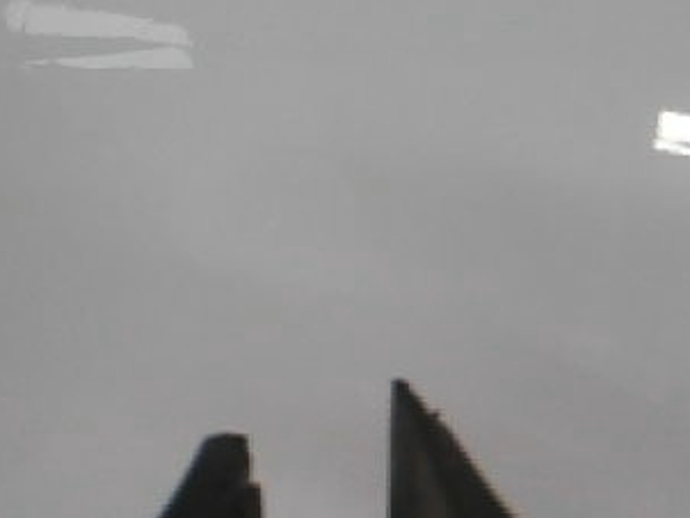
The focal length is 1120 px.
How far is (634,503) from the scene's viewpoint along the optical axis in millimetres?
333

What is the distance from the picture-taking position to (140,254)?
0.387 metres

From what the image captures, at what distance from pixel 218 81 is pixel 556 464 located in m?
0.163

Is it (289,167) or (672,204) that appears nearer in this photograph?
(672,204)

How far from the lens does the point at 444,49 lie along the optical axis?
1.134 ft

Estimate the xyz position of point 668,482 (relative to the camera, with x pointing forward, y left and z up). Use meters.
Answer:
(0.330, -0.092, -0.064)

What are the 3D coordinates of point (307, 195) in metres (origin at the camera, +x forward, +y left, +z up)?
(0.364, 0.012, 0.021)

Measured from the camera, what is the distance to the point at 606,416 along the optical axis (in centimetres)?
33.4

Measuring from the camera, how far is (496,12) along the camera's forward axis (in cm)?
34.0

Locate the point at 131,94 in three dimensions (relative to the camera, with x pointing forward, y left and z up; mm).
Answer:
(384, 74, 57)

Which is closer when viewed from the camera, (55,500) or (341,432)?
(341,432)

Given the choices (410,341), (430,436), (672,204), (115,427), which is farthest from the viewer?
(115,427)

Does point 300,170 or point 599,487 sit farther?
point 300,170

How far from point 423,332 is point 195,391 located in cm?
8.4

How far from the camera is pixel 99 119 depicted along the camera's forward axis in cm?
38.9

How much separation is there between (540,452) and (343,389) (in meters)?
0.064

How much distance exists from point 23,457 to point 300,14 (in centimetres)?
18.8

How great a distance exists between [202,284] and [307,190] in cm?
5.0

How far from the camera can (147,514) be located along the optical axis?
1.284ft

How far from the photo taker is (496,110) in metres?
0.341

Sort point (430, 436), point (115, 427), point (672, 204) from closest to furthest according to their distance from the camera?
point (430, 436) → point (672, 204) → point (115, 427)

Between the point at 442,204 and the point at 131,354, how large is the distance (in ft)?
0.403

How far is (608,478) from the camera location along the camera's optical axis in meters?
0.335
